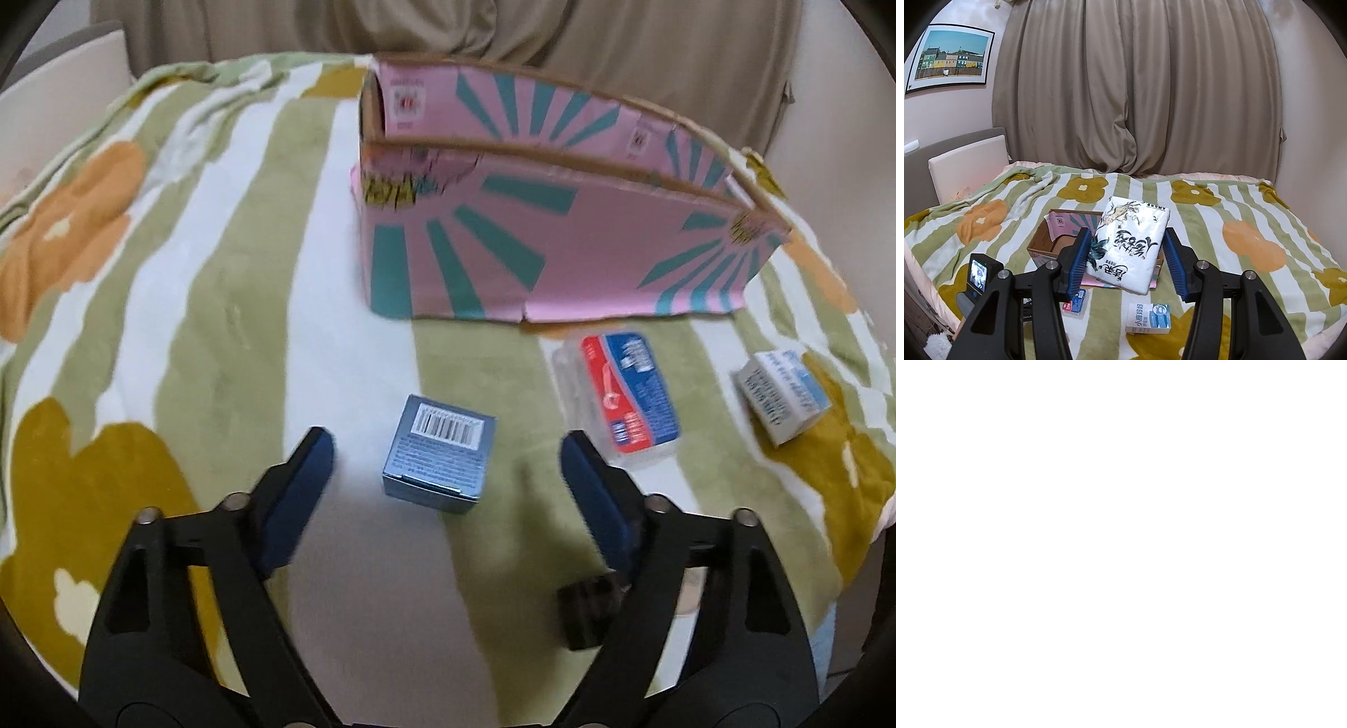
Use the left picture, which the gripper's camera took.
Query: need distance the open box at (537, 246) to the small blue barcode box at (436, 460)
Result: I'd say 103 millimetres.
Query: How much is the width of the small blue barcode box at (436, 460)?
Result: 37 millimetres wide.
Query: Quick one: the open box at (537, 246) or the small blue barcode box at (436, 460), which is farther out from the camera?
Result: The open box is the farther one.
